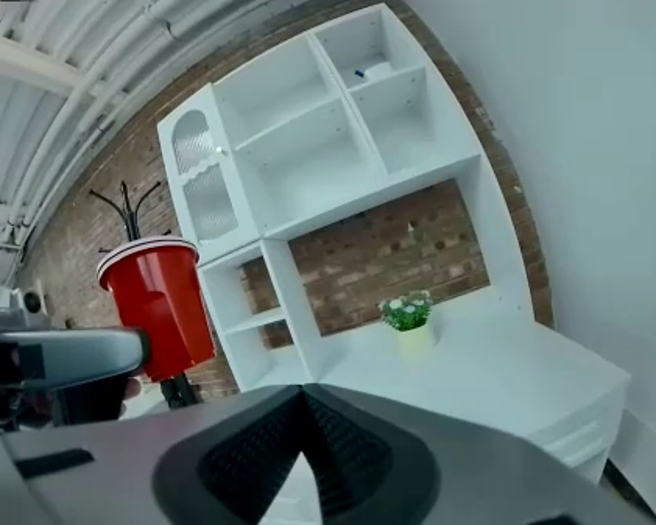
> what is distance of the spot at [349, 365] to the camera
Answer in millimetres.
754 millimetres.
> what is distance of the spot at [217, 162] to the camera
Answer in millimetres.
717 millimetres.
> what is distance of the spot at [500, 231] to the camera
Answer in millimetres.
632 millimetres.
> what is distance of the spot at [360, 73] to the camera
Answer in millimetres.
693 millimetres.
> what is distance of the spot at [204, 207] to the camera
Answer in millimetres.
761 millimetres.
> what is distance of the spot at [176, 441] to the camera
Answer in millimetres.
45 millimetres.
